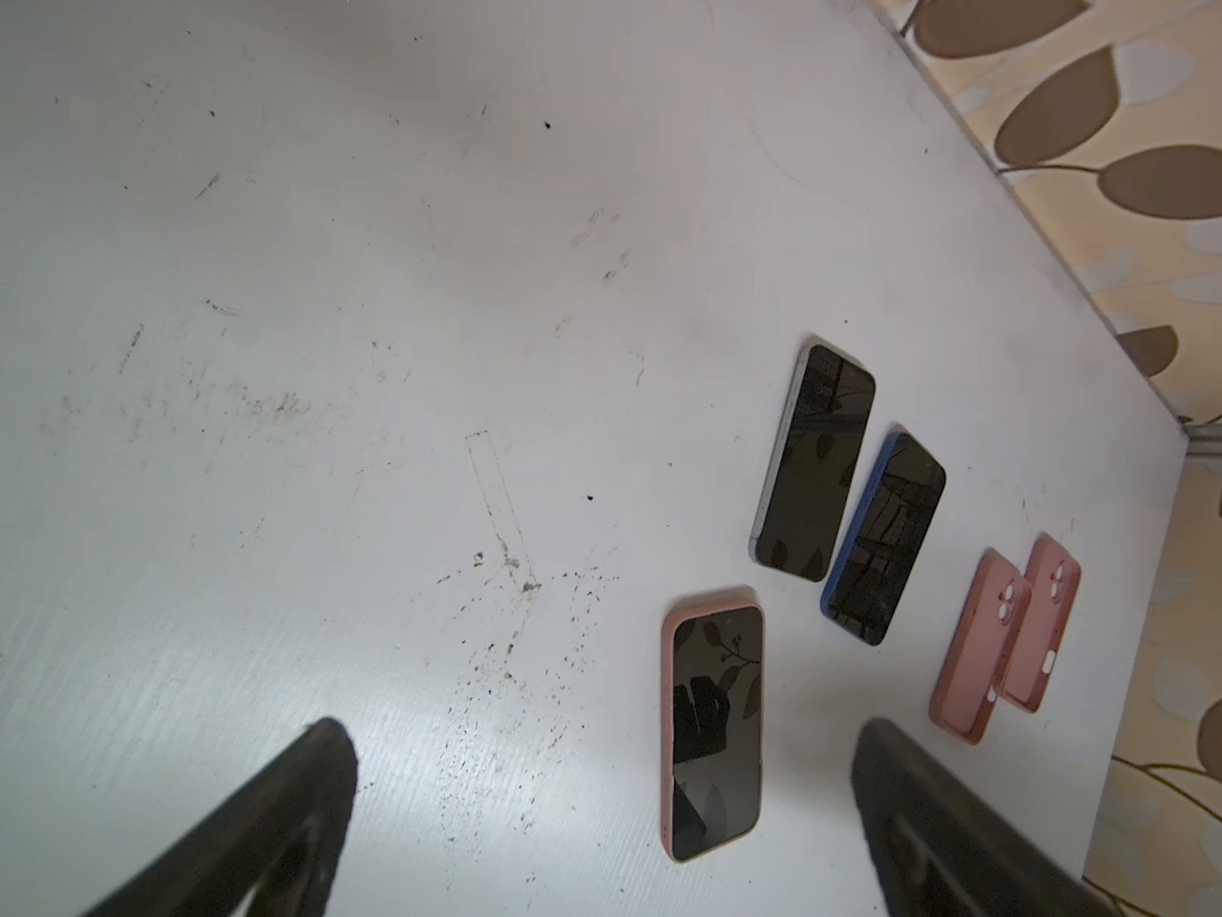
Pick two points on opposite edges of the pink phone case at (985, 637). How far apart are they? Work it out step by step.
Physical size ≈ 15.5 cm
Endpoints: (952, 732), (1011, 564)
Apparent size = sqrt((1011 - 952)^2 + (732 - 564)^2) = 178 px
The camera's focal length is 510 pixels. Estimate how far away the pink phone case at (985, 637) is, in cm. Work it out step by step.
Depth = focal length * physical size / apparent size = 510 * 15.5 / 178 = 44.4 cm
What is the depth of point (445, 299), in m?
0.251
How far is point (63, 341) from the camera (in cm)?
19.2
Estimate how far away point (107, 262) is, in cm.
19.7
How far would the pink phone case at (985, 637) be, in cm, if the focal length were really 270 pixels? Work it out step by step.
Depth = focal length * physical size / apparent size = 270 * 15.5 / 178 = 23.5 cm
